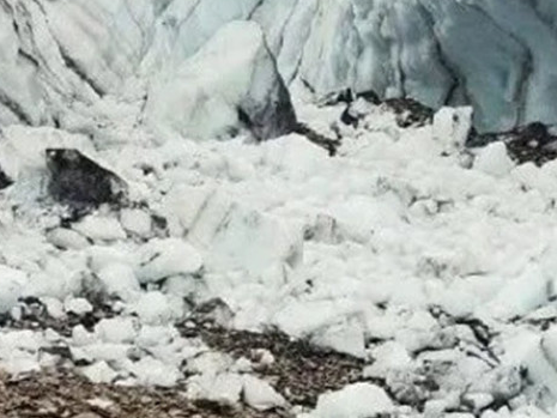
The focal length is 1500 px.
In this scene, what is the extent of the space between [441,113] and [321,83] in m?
1.51

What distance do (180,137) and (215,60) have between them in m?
0.83

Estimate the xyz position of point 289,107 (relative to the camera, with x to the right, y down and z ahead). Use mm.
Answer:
(81, -771, 11344)

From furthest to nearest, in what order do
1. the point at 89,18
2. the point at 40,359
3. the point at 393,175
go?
the point at 89,18, the point at 393,175, the point at 40,359

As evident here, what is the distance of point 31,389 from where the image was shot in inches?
267

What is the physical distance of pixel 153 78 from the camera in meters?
12.2

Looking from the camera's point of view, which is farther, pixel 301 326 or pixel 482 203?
pixel 482 203

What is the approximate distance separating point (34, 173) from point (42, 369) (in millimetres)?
2522

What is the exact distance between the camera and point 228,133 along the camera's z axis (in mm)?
11075

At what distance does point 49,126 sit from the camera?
10.6 metres

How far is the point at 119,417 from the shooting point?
21.8 feet

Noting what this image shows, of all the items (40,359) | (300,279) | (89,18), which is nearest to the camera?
(40,359)

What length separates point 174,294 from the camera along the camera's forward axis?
830 cm

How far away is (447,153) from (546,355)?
12.9 feet

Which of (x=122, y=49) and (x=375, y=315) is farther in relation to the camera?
(x=122, y=49)

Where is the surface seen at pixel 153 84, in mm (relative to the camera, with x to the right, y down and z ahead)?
(-974, -976, 11753)

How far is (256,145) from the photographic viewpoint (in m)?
10.8

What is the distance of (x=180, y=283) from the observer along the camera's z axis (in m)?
8.35

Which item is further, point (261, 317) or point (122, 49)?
point (122, 49)

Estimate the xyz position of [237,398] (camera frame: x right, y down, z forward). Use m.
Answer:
(-0.19, 0.90, 7.20)

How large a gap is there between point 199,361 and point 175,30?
248 inches

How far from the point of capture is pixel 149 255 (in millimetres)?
8472

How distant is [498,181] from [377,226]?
1300 mm
